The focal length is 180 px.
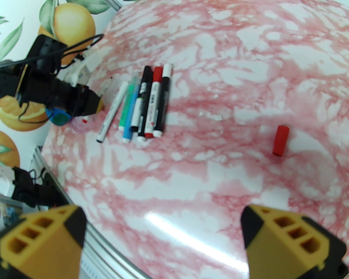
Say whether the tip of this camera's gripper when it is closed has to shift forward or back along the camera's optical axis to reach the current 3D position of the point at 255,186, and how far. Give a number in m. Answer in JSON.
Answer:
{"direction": "forward", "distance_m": 0.113}

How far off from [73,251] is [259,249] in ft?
0.316

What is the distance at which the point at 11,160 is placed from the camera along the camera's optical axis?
534mm

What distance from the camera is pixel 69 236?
0.071m

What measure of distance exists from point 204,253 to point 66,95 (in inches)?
14.36

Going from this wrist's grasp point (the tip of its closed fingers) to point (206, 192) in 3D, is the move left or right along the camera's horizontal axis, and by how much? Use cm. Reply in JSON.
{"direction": "right", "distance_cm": 5.6}

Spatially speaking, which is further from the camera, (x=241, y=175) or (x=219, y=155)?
(x=219, y=155)

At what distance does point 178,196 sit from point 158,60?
27.6cm

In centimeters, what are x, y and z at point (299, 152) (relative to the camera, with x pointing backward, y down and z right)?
(-18.3, 2.7, 17.5)

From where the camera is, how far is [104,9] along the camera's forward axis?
65.1 cm

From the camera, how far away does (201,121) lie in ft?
0.904

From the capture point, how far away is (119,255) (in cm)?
26.6

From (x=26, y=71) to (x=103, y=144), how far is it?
225 mm

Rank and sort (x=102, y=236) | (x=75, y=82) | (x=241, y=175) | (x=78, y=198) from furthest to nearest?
1. (x=78, y=198)
2. (x=75, y=82)
3. (x=102, y=236)
4. (x=241, y=175)

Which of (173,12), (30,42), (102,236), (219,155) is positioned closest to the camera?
(219,155)

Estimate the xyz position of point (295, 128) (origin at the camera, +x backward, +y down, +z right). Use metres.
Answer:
(-0.195, -0.003, 0.176)

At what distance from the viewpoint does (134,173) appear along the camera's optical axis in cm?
30.9

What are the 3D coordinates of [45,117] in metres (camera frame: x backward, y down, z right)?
(-0.622, -0.058, -0.485)

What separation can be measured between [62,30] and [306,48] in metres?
0.786

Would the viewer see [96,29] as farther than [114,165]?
Yes

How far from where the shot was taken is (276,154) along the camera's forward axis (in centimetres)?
19.8

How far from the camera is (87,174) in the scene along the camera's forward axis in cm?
37.4

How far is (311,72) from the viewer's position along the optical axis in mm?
195

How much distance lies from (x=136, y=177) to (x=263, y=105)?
23.5 centimetres

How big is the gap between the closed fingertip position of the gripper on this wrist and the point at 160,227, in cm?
18.9

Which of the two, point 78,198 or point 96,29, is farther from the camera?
point 96,29

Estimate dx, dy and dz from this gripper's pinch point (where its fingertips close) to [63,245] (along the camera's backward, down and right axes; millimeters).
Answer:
(26, 7, -51)
